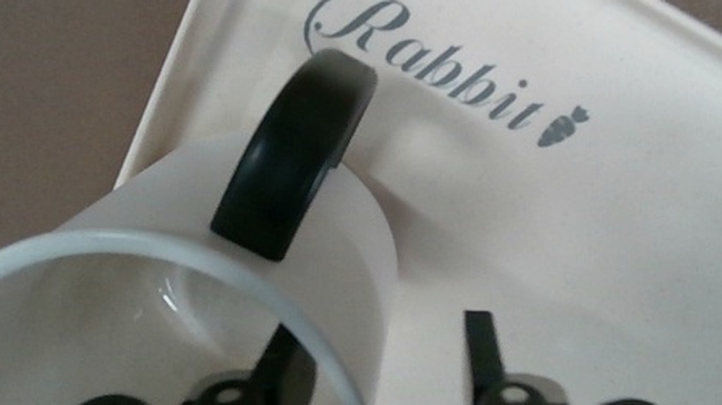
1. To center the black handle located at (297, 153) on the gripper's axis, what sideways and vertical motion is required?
Left: 1.4 centimeters / up: 6.2 centimeters.
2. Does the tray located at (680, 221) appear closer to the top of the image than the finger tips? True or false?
True.
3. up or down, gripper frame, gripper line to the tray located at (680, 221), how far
Up: 3.2 centimeters.
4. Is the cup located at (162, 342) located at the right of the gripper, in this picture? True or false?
False.
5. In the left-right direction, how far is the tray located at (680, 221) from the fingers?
Right: 8.9 centimeters.
